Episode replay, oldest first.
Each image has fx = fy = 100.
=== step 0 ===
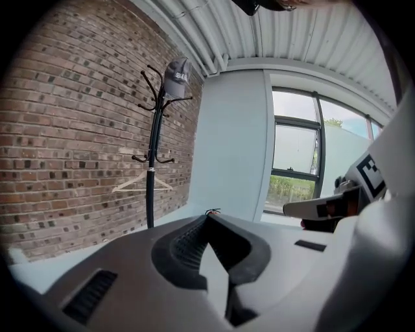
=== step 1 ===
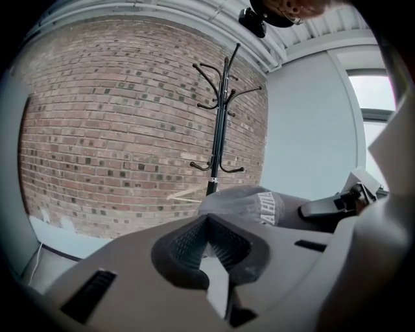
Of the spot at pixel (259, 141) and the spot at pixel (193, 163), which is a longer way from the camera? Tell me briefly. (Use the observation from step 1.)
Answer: Looks like the spot at pixel (259, 141).
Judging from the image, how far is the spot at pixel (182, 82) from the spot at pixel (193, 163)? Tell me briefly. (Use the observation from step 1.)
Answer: It's about 0.68 m.
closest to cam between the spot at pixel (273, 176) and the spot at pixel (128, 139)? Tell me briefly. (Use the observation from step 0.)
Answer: It's the spot at pixel (128, 139).
